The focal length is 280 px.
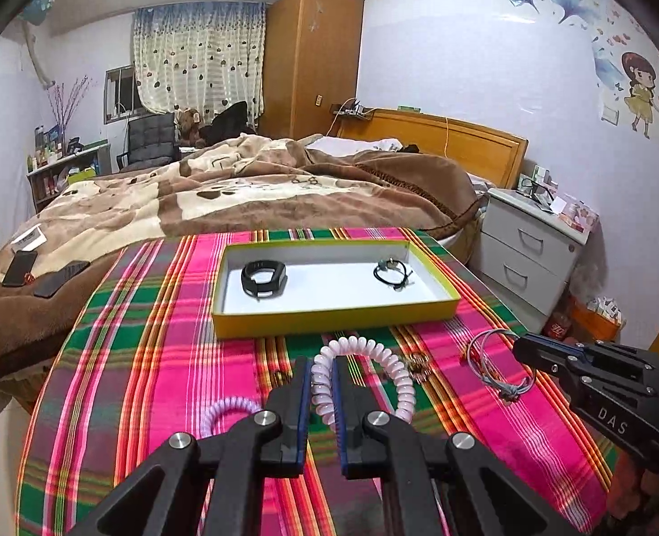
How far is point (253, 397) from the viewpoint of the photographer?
8.15 inches

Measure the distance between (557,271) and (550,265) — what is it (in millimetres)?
34

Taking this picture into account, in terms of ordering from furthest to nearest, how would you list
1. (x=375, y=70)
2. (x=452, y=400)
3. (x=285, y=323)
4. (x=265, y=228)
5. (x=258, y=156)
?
(x=375, y=70) → (x=258, y=156) → (x=265, y=228) → (x=285, y=323) → (x=452, y=400)

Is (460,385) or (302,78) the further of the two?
(302,78)

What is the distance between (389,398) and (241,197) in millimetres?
740

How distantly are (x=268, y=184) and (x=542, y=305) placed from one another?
109.3 centimetres

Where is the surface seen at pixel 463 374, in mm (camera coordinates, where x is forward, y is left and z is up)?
(245, -139, -106)

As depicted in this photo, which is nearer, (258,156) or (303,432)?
(303,432)

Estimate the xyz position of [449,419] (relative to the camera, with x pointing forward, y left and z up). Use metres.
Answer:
(0.199, -0.107, -0.130)

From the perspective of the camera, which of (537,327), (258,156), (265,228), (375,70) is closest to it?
(265,228)

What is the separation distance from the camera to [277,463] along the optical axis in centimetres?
5.7

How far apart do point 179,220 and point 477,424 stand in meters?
0.763

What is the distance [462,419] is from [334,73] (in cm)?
234.4

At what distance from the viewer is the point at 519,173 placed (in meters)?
1.032

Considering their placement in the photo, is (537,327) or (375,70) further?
(375,70)

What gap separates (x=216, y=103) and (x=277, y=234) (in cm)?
248.1

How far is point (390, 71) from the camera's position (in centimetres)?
160.5

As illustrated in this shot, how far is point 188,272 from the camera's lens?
0.358 m

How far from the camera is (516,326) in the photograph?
0.317 m

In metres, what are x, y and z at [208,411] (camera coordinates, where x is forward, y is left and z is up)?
(0.180, 0.095, -0.111)

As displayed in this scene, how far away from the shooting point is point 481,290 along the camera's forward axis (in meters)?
0.388

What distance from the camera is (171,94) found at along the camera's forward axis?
72.37 inches

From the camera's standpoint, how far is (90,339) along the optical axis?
0.721 ft
